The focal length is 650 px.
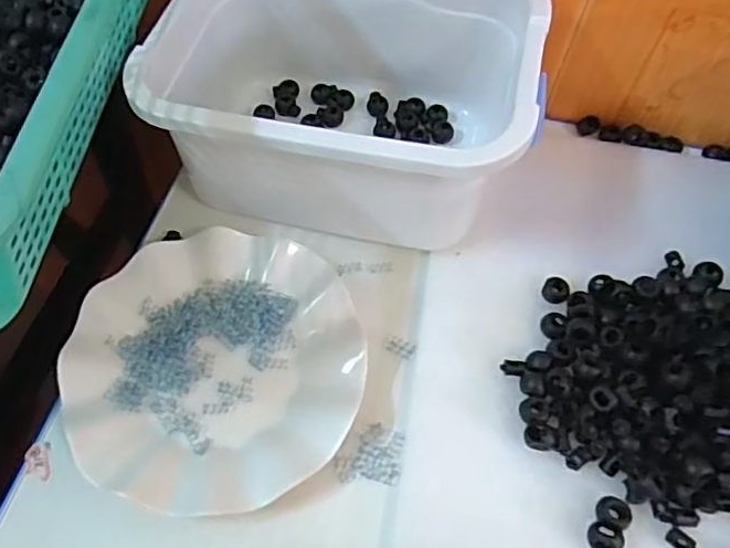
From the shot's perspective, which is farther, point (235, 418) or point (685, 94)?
point (685, 94)

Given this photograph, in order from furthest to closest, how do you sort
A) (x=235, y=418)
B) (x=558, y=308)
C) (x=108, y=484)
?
(x=558, y=308), (x=235, y=418), (x=108, y=484)

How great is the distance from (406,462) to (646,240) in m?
0.24

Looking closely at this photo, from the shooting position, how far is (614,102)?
53.5 cm

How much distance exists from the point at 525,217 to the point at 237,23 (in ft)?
0.87

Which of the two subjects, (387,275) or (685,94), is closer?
(387,275)

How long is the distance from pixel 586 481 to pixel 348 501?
13.6 cm

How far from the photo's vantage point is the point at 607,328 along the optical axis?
0.42m

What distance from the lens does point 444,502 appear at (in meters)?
0.38

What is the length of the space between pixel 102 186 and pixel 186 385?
0.962 ft

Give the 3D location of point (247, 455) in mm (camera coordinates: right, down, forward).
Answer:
(-70, 106, 384)

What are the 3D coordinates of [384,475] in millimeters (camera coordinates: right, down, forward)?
(10, 118, 393)

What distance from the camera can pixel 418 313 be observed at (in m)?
0.45

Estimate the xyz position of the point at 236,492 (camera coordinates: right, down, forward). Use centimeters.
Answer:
(-7.2, 12.1, 36.5)

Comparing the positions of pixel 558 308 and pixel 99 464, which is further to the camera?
pixel 558 308

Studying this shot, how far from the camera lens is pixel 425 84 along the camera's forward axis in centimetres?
52.7

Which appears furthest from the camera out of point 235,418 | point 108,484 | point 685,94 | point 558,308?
point 685,94

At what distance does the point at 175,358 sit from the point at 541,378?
22.8 centimetres

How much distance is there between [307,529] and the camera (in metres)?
0.38

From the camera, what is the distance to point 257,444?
39.0 cm

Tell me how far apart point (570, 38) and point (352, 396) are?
1.024 feet

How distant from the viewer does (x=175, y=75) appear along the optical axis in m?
0.44

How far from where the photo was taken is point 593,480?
390 millimetres
